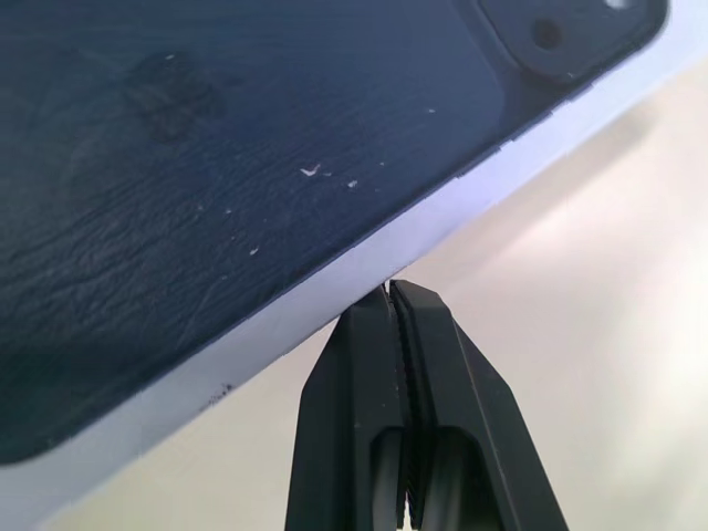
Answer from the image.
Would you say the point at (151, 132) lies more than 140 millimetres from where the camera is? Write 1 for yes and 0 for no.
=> 0
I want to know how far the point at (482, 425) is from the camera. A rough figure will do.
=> about 61 millimetres
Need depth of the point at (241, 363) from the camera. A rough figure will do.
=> about 78 millimetres
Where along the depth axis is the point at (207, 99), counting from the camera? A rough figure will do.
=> about 84 millimetres
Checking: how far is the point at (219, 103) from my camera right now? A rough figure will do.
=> about 84 millimetres
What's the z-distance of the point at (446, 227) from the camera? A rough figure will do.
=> about 87 millimetres
